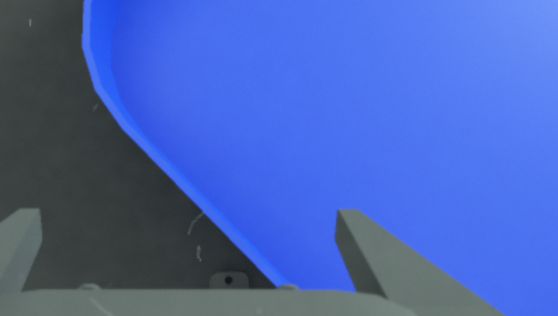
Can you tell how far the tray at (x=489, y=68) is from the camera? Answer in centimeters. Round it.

The camera is 30 centimeters from the tray at (x=489, y=68).

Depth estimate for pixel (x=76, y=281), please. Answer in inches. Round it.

Estimated at 11 inches.

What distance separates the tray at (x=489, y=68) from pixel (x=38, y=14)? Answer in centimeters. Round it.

approx 23 centimeters

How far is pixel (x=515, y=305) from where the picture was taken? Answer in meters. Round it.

It's 0.29 meters away.

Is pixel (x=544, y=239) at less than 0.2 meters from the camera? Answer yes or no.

no

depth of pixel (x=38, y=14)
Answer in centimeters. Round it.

The camera is 29 centimeters from pixel (x=38, y=14).

